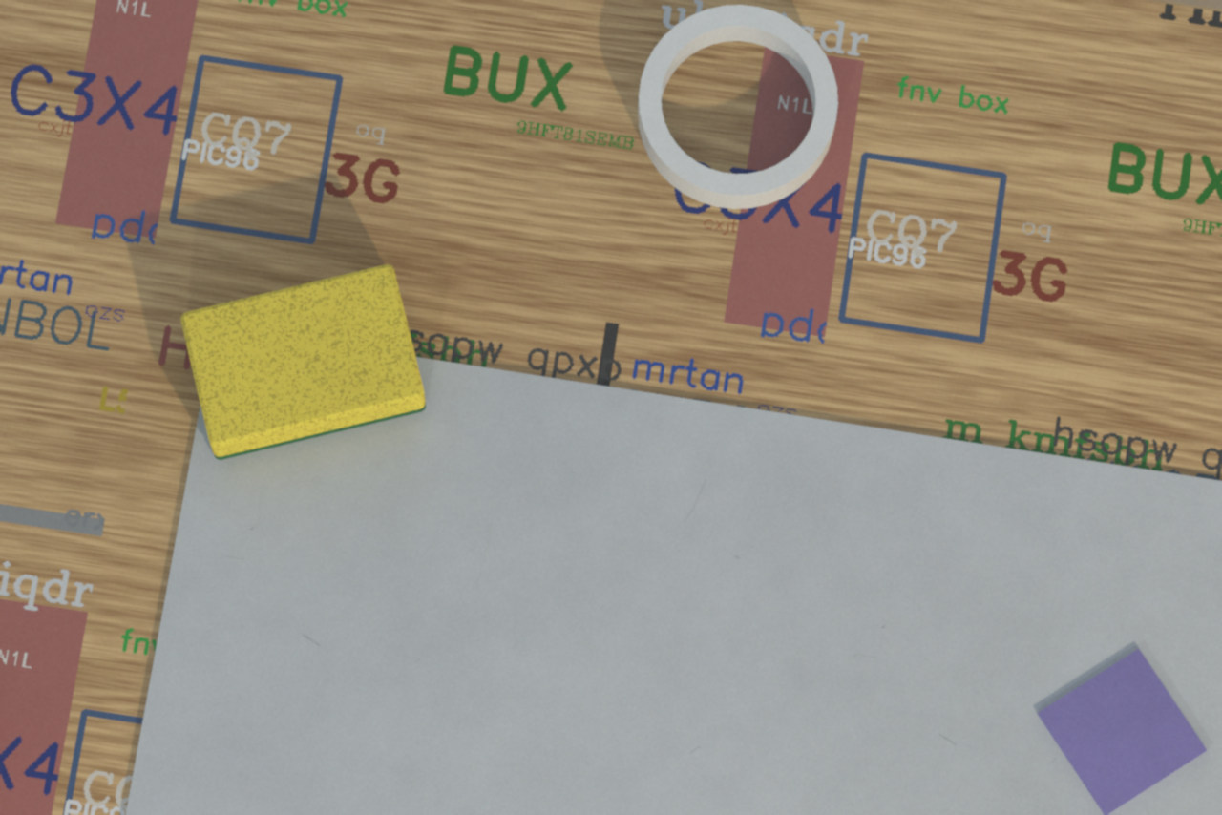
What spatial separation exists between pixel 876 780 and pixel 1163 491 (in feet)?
0.656

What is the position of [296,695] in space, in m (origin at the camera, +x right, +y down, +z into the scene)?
(-0.151, 0.138, 2.128)

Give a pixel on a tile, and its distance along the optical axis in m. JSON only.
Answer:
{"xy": [1122, 732], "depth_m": 2.125}

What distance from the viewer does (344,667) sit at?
2.131 meters

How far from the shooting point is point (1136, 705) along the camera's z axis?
2128 mm

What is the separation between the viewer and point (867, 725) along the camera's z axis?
2.127m

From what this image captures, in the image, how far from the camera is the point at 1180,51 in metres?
2.210

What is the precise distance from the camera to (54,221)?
2.184m

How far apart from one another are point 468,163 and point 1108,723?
41.7 centimetres

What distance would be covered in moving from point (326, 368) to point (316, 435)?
0.038 m

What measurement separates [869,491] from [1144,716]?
0.561ft

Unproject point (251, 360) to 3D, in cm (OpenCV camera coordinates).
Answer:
(-17.3, -2.3, 213.3)

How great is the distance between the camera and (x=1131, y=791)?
2119 mm

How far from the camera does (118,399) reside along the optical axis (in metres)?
2.163

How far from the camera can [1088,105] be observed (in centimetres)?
220.3
